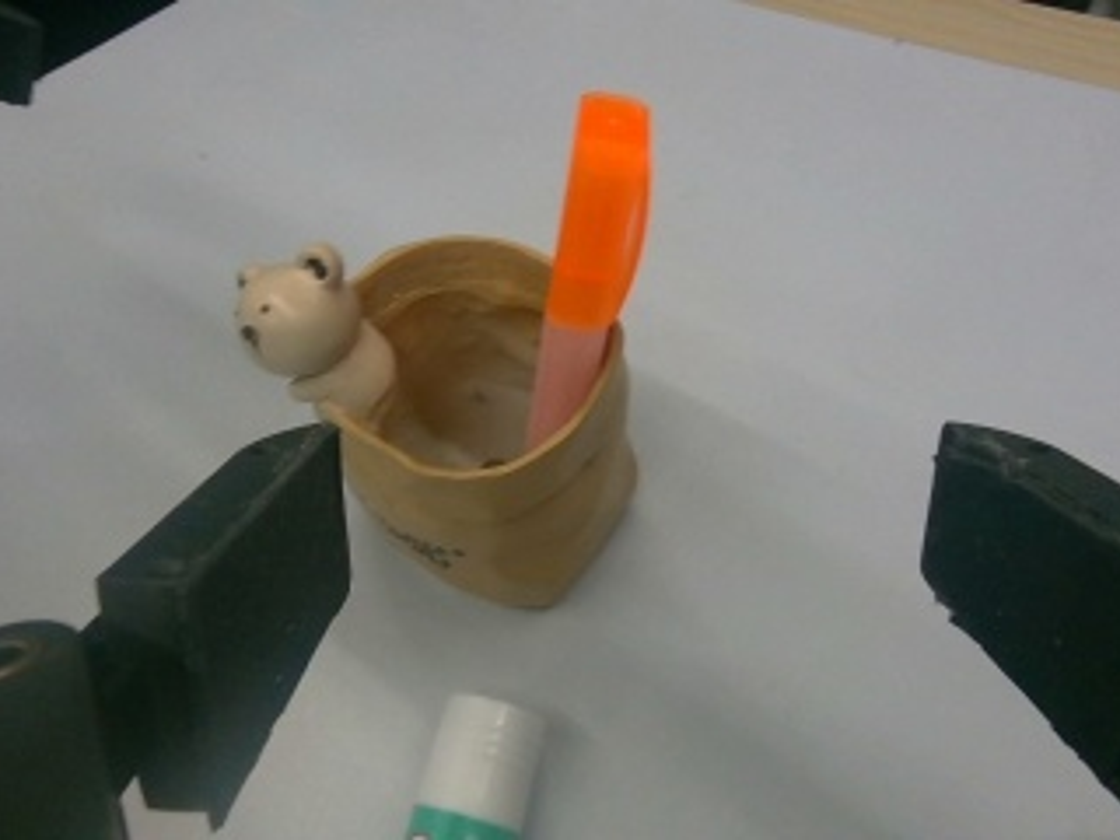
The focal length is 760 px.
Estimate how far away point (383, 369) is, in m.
0.17
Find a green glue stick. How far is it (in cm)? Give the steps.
Pixel: (491, 733)
Edge pixels: (429, 763), (531, 789)
Span in the image = √((531 − 429)² + (789 − 763)²) = 105 px
Physical span ≈ 2.4 cm
Depth = focal length × physical span / span in the image = 760 × 2.4 / 105 = 17.4 cm
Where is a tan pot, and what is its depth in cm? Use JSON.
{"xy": [502, 516], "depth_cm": 16.8}
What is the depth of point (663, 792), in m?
0.19
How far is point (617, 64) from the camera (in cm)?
37.6
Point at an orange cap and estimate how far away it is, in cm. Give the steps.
Pixel: (607, 208)
Edge pixels: (585, 328), (623, 101)
Span in the image = √((623 − 585)² + (328 − 101)²) = 230 px
Physical span ≈ 4.4 cm
Depth = focal length × physical span / span in the image = 760 × 4.4 / 230 = 14.5 cm
